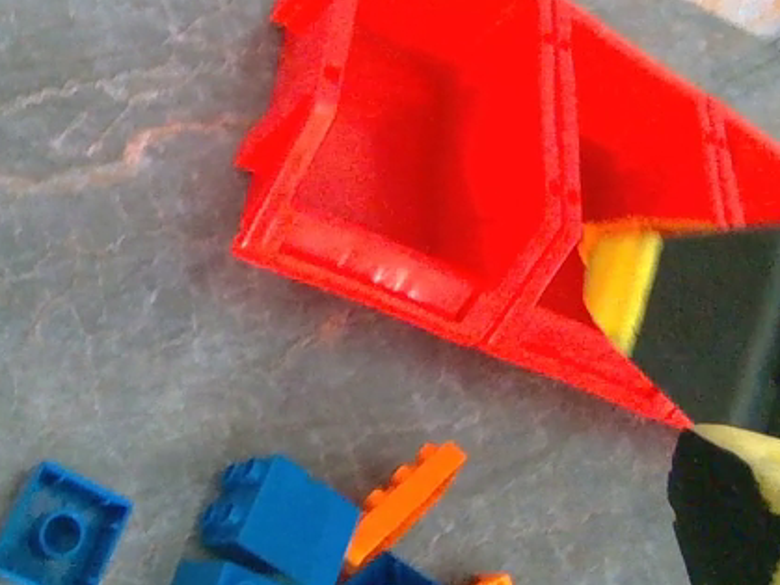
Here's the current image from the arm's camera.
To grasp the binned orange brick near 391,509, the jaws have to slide right.
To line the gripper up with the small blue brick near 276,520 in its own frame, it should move 1.0 cm left and 12.8 cm down.
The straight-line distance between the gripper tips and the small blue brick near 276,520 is 16.3 cm.
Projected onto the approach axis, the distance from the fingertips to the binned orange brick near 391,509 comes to 12.1 cm.
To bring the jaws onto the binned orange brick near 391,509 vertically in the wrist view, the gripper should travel 14.7 cm down.
